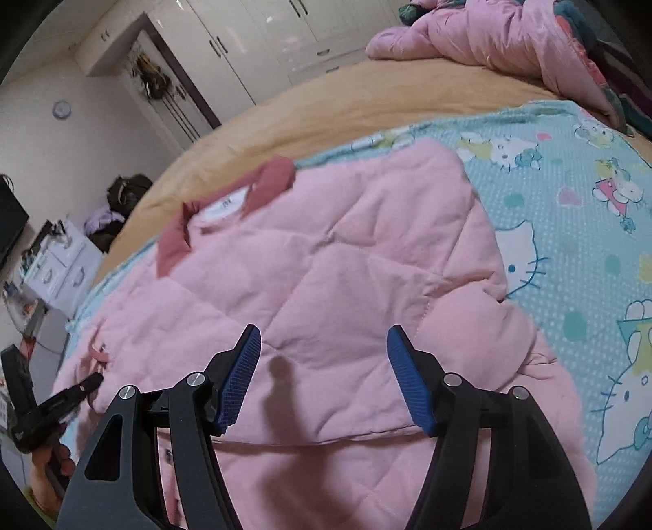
Prompt: If you measured straight from the surface at (362, 100) to the surface at (414, 472) with a ruler, what would you get? Round it.
Response: Around 66 centimetres, point to point.

Prompt: please estimate depth for the surface at (496, 230)
Round it.
Response: Roughly 16 centimetres from the viewpoint.

Prompt: Compute the depth of the surface at (362, 100) in camera coordinates. Round it.
Response: About 51 centimetres from the camera.

Prompt: What's the distance from my viewpoint to the surface at (148, 153)? Round it.
Response: It's roughly 216 centimetres from the lens.

Prompt: camera to the surface at (354, 450) distance pls
Round it.
Response: 10 centimetres from the camera.

Prompt: what depth is the surface at (414, 472) at
Round it.
Response: I'd estimate 8 centimetres.

Prompt: How much further away from here is the surface at (242, 74) than the surface at (444, 374)? Round it.
Response: Depth difference is 162 centimetres.

